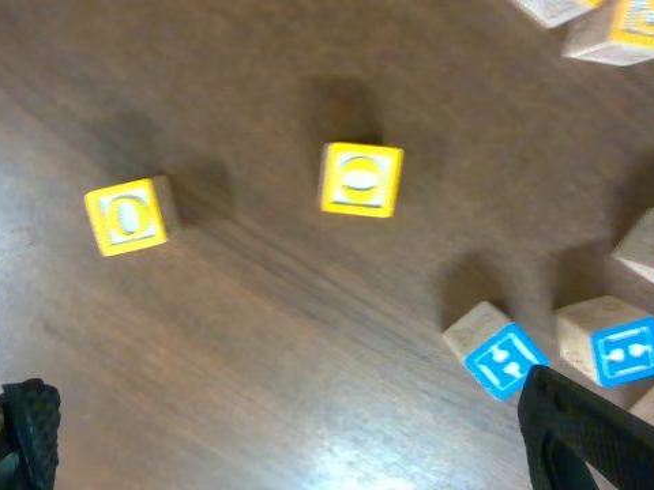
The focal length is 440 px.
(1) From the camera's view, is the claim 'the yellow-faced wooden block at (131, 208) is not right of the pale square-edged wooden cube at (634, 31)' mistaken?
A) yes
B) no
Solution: B)
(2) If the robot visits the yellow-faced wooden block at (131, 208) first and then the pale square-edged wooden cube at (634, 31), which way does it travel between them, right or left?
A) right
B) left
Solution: A)
